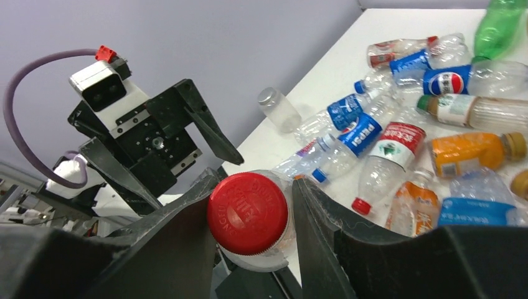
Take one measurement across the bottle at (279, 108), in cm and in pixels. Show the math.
Physical size ≈ 6.9 cm
Edges: (269, 118), (288, 101)
Size in pixels = √((288 - 269)² + (118 - 101)²) = 25 px
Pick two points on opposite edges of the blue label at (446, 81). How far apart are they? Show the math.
Physical size ≈ 4.6 cm
Edges: (446, 68), (447, 93)
Size in pixels = √((447 - 446)² + (93 - 68)²) = 25 px
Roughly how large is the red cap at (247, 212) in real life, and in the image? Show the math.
Physical size ≈ 3.0 cm
Edges: (247, 172), (247, 255)
Size in pixels = 255 - 172 = 83 px
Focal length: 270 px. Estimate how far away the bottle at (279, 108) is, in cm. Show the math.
Distance = focal length × physical size / size in pixels = 270 × 6.9 / 25 = 74.5 cm
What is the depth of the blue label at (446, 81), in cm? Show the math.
Distance = focal length × physical size / size in pixels = 270 × 4.6 / 25 = 49.7 cm
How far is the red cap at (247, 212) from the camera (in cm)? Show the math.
Distance = focal length × physical size / size in pixels = 270 × 3.0 / 83 = 9.8 cm
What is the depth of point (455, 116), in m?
0.46
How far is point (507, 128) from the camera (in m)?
0.40
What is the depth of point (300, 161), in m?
0.64
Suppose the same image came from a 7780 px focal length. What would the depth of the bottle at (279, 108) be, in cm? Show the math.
Distance = focal length × physical size / size in pixels = 7780 × 6.9 / 25 = 2147.3 cm
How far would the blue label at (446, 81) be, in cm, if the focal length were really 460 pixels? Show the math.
Distance = focal length × physical size / size in pixels = 460 × 4.6 / 25 = 84.6 cm
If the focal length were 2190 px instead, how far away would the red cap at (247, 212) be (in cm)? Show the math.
Distance = focal length × physical size / size in pixels = 2190 × 3.0 / 83 = 79.2 cm
